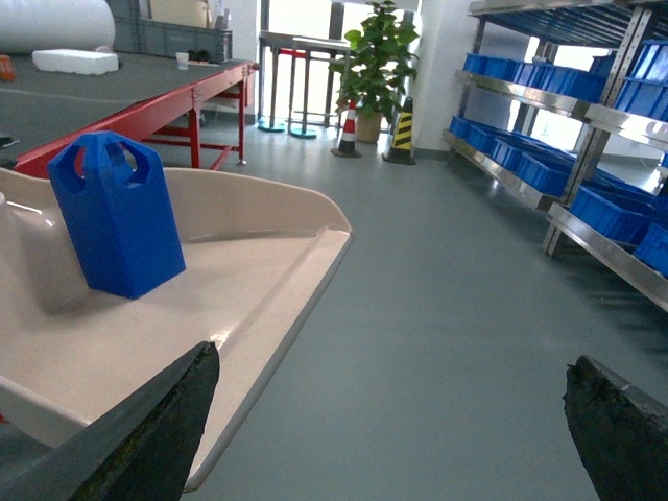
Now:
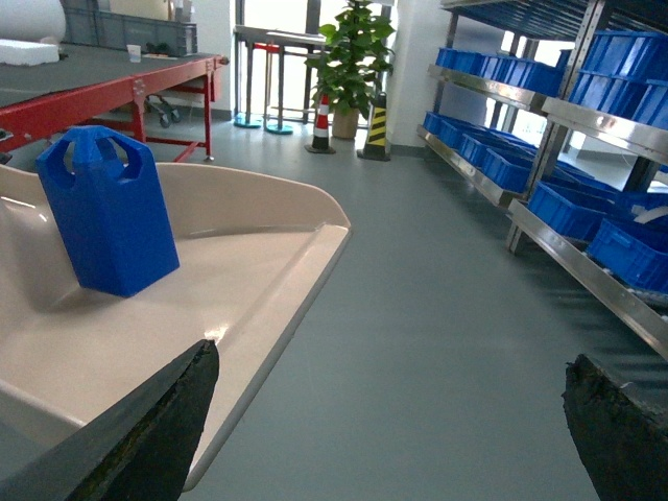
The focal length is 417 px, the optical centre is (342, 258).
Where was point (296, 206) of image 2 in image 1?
moved
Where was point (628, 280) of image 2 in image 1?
out of view
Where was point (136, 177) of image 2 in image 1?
moved
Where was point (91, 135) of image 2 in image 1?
moved
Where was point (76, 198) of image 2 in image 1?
moved
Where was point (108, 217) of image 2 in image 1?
moved
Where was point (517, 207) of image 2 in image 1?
[558, 210]
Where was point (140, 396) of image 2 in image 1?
on the gripper
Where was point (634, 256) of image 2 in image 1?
out of view
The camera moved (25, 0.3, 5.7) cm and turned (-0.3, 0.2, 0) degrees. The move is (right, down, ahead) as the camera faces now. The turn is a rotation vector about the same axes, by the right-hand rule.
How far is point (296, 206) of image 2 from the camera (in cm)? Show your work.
In image 1: it moved, so can't triangulate
Depth ≈ 30.5 cm
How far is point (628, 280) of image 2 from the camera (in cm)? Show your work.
In image 1: out of view, so can't triangulate
Depth ≈ 162.0 cm
